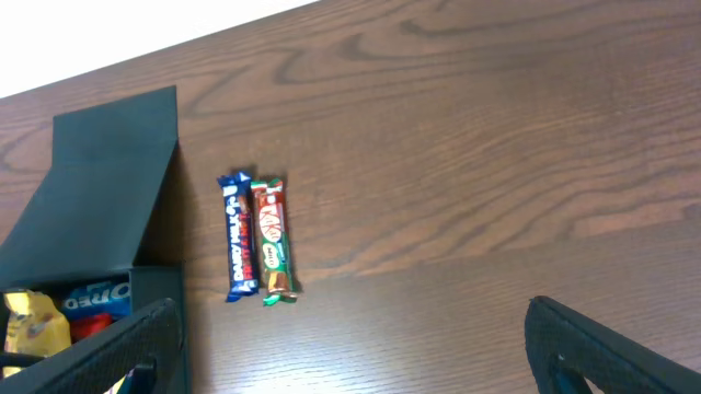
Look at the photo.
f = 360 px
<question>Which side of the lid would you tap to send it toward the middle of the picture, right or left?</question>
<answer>Left</answer>
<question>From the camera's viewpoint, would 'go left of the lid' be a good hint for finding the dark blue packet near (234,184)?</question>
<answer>No</answer>
